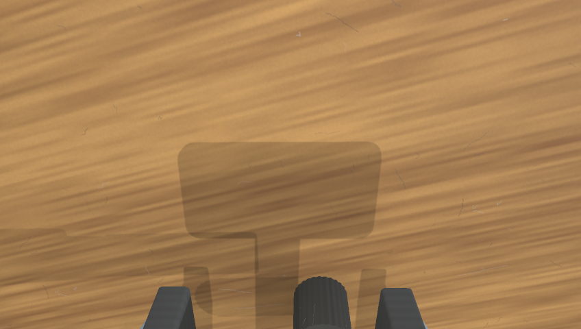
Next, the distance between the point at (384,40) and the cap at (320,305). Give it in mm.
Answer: 92 millimeters.
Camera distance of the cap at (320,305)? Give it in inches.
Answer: 5.5 inches.
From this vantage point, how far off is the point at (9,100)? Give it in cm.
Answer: 12.2 centimeters.
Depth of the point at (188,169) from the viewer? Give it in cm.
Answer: 13.2 centimeters.
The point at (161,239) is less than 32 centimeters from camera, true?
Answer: Yes.
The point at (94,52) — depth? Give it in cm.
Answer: 11.4 centimeters.
